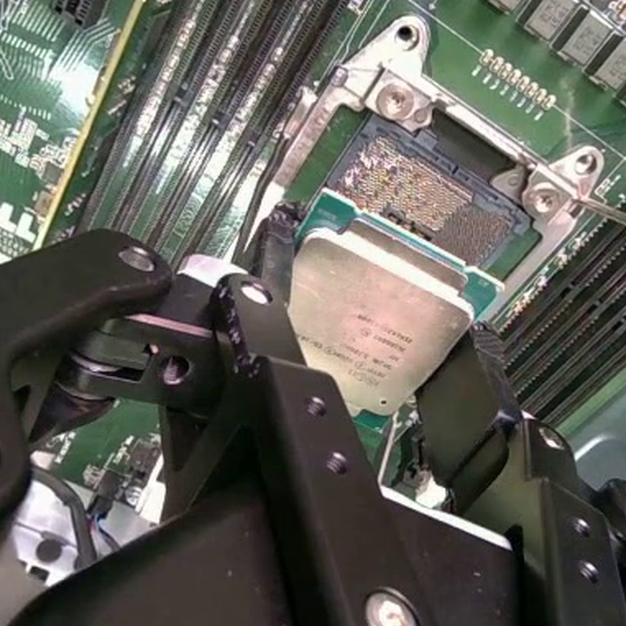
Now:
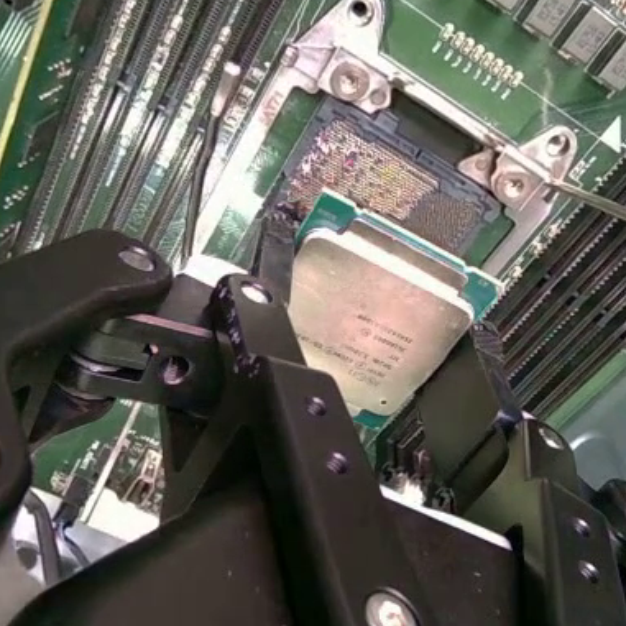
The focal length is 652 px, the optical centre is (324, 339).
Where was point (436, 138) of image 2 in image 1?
[472, 156]
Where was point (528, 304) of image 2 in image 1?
[551, 312]
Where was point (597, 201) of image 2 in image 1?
[620, 216]
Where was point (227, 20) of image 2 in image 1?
[280, 41]
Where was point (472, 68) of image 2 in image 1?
[508, 90]
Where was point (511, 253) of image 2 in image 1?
[537, 264]
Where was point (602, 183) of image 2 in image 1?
[625, 199]
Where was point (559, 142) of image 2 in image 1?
[586, 161]
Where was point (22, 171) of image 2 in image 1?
[84, 180]
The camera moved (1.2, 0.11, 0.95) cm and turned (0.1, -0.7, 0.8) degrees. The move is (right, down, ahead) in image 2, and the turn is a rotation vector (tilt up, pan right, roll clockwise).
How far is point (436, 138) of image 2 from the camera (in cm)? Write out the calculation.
Same point in image 1: (472, 156)
Lens distortion: small
Corrected for the turn = (472, 156) rotated by (-0.1, 0.7, -0.8) degrees = (478, 155)
Shift in x = 478 − 436 = 42 px
Pixels from centre = 478 − 324 = 154 px
Depth = (focal length × move right − pixels from centre × move ahead) ÷ shift = (652 × 1.2 − 154 × 0.95) ÷ 42 = (782.4 − 146.3) ÷ 42 = 636.1 ÷ 42 = 15.1 cm
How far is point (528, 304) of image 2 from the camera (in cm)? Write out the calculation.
Same point in image 1: (551, 312)
Lens distortion: small
Corrected for the turn = (551, 312) rotated by (-0.1, 0.7, -0.8) degrees = (560, 310)
Shift in x = 560 − 528 = 32 px
Pixels from centre = 560 − 324 = 236 px
Depth = (focal length × move right − pixels from centre × move ahead) ÷ shift = (652 × 1.2 − 236 × 0.95) ÷ 32 = (782.4 − 224.2) ÷ 32 = 558.2 ÷ 32 = 17.4 cm
